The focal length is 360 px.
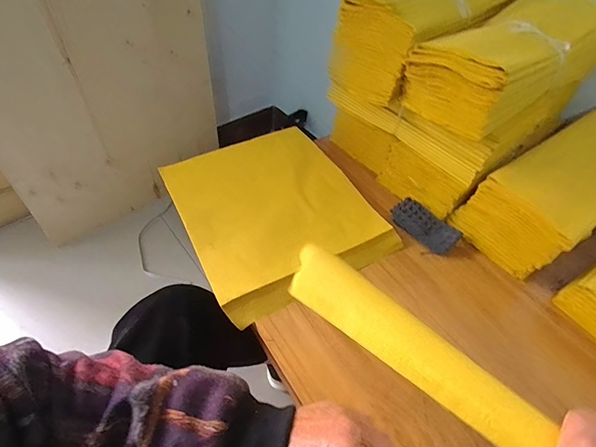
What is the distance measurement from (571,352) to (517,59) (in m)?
0.387

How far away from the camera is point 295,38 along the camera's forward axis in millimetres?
1299

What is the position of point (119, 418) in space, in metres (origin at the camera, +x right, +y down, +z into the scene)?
(-0.130, 0.142, 0.254)

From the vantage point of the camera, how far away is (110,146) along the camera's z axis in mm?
948

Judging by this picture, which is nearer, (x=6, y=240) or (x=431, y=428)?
(x=431, y=428)

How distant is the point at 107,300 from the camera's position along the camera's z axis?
3.594ft

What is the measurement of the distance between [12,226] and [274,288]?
0.933 meters

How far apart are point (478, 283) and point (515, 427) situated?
0.311 meters

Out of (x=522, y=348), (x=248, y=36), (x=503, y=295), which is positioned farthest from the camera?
(x=248, y=36)

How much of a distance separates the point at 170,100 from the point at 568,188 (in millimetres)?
923

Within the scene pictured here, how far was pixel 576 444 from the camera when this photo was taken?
0.862 feet

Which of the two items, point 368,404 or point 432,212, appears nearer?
point 368,404

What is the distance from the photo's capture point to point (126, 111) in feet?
3.019

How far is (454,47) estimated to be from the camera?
1.576ft

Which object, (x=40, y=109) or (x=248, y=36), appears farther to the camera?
(x=248, y=36)

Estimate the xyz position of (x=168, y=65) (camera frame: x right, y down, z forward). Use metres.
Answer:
(-0.349, -0.422, 0.947)

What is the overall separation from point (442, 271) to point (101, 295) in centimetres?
98.7

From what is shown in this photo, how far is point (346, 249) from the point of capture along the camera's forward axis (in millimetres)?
564

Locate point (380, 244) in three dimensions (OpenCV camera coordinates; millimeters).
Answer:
(127, 33, 580)

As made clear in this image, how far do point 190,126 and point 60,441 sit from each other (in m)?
0.984

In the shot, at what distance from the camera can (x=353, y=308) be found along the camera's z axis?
0.364m

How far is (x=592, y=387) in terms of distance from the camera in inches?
18.82

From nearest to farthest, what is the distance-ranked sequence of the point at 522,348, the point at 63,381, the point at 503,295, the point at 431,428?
1. the point at 63,381
2. the point at 431,428
3. the point at 522,348
4. the point at 503,295
